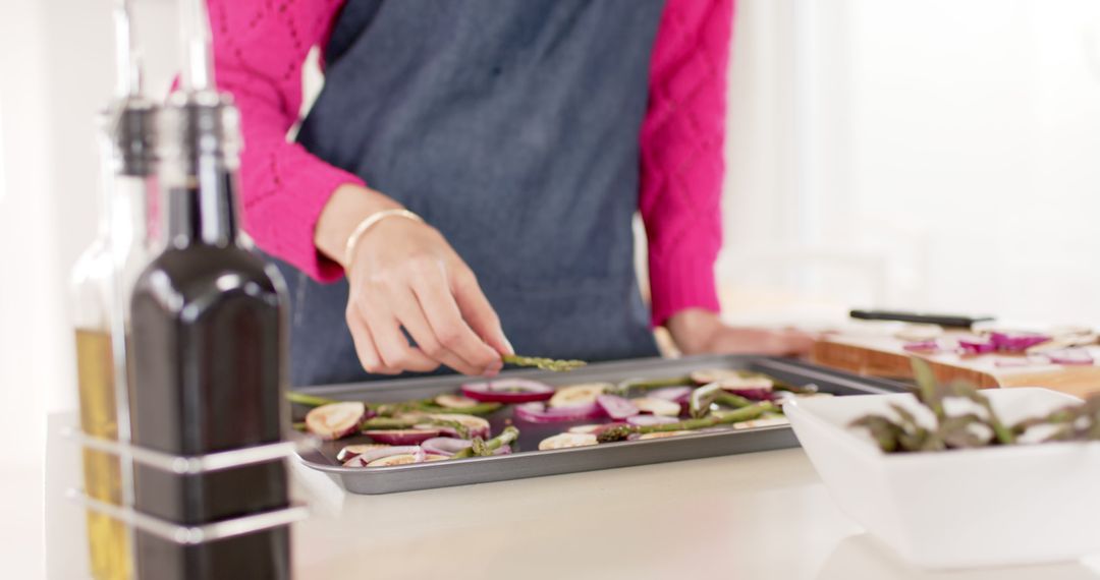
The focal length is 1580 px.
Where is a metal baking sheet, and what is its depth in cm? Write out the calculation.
Location: (572, 457)
Endpoints: (304, 457), (902, 387)
Span in the image = √((902 − 304)² + (457 − 387)²) = 602 px
True span ≈ 38.0 cm
Distance from the camera = focal length × true span ÷ span in the image = 1580 × 38.0 ÷ 602 = 99.7 cm
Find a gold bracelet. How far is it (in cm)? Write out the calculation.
Location: (371, 224)
Endpoints: (344, 247), (403, 209)
Span in the image = √((403 − 344)² + (247 − 209)²) = 70 px
True span ≈ 5.0 cm
Distance from the camera = focal length × true span ÷ span in the image = 1580 × 5.0 ÷ 70 = 112.9 cm
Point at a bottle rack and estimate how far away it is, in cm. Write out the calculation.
Location: (189, 468)
Endpoints: (70, 487), (304, 506)
Span in the image = √((304 − 70)² + (506 − 487)²) = 235 px
True span ≈ 10.6 cm
Distance from the camera = focal length × true span ÷ span in the image = 1580 × 10.6 ÷ 235 = 71.3 cm
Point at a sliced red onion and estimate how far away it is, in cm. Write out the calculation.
Location: (508, 391)
Endpoints: (462, 390), (552, 391)
Span in the image = √((552 − 462)² + (391 − 390)²) = 90 px
True span ≈ 6.7 cm
Distance from the camera = focal length × true span ÷ span in the image = 1580 × 6.7 ÷ 90 = 117.6 cm
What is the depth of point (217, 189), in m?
0.723
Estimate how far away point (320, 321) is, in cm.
138.4
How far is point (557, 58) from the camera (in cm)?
138.9
